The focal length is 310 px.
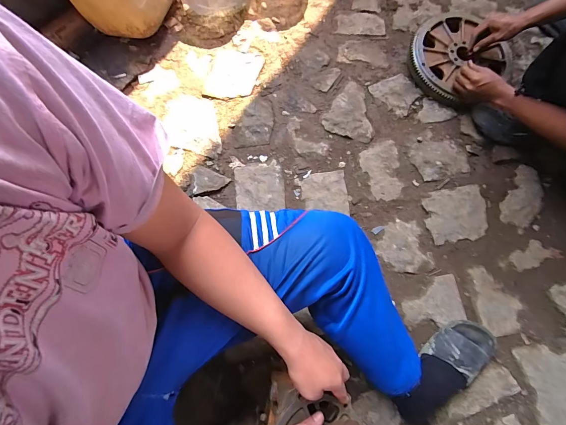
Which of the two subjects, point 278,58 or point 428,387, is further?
point 278,58

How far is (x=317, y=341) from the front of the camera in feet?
1.634

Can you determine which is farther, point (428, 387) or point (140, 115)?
point (428, 387)

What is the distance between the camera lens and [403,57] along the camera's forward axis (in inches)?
39.40

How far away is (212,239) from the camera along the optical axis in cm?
42.8

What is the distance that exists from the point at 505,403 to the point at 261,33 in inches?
49.04

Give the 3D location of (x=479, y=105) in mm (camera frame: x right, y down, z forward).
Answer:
(571, -310, 913)

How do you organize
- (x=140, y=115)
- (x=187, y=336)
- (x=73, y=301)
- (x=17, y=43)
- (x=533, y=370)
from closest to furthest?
(x=17, y=43) → (x=73, y=301) → (x=140, y=115) → (x=187, y=336) → (x=533, y=370)

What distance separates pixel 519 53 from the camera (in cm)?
101.1

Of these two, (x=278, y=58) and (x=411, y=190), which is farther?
(x=278, y=58)

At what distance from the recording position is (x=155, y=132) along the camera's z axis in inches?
13.58

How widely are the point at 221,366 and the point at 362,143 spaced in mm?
734

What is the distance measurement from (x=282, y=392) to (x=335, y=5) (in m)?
1.149

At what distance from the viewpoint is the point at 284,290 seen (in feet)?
1.653

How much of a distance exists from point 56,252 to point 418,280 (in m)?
0.836

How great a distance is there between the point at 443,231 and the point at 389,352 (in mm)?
413

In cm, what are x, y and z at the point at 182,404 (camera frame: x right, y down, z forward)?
(-24.7, 47.2, 77.0)

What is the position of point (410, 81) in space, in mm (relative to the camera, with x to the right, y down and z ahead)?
(398, -411, 984)

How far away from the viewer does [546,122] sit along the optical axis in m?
0.756

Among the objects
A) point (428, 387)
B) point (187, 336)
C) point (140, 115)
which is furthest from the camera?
point (428, 387)

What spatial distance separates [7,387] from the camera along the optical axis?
22.9 cm

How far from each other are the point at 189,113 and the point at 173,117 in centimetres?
4.9

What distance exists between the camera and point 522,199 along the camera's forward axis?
2.924 feet
